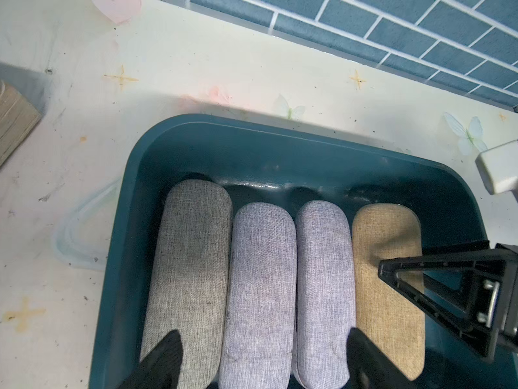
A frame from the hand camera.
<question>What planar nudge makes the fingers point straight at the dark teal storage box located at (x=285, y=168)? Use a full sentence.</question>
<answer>To aim the arm at the dark teal storage box, jog it 2.1 cm to the right and 1.9 cm up.</answer>
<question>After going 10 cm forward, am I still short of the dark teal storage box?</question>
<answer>yes</answer>
